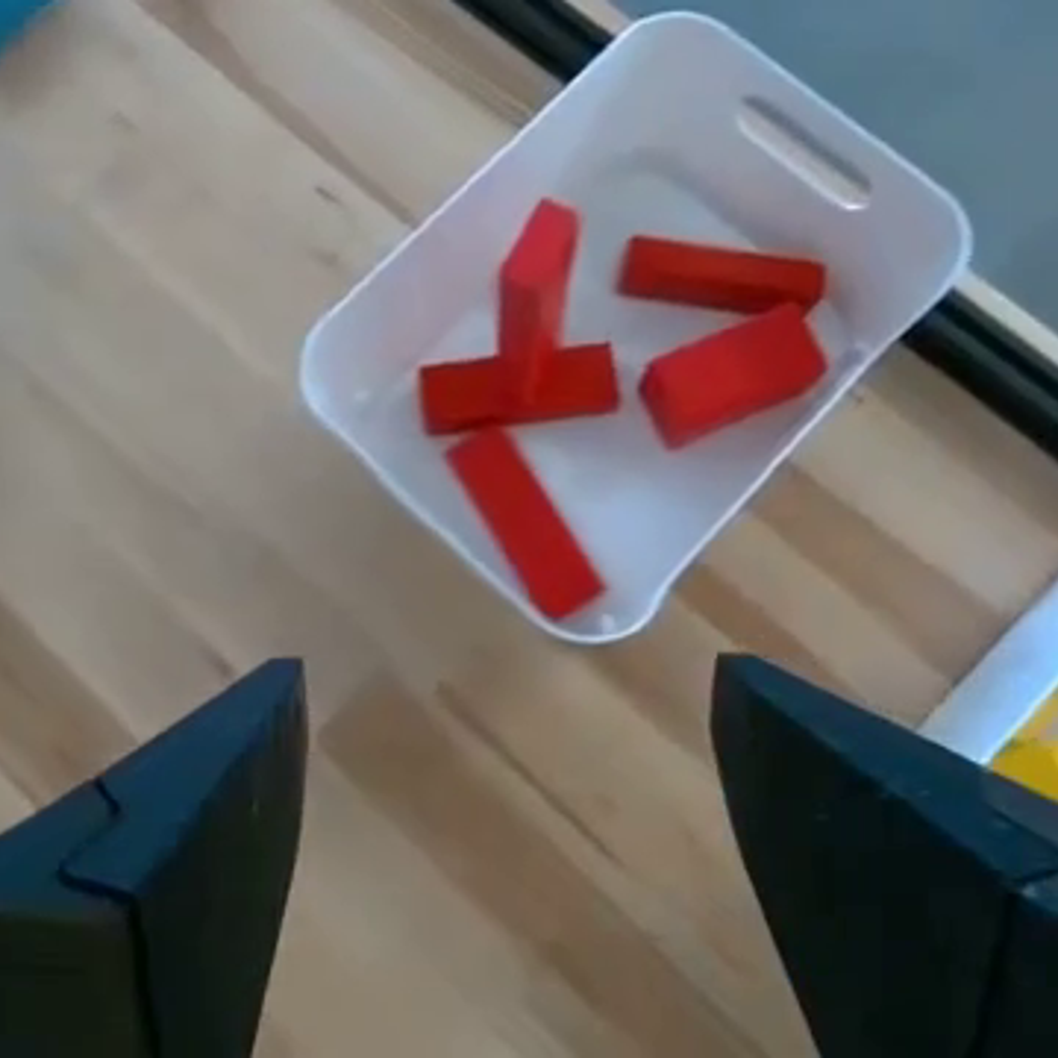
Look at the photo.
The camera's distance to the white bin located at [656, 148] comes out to 15.5 inches.
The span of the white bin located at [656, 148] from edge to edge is 8.1 inches.
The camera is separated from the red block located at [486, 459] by 14.3 inches.
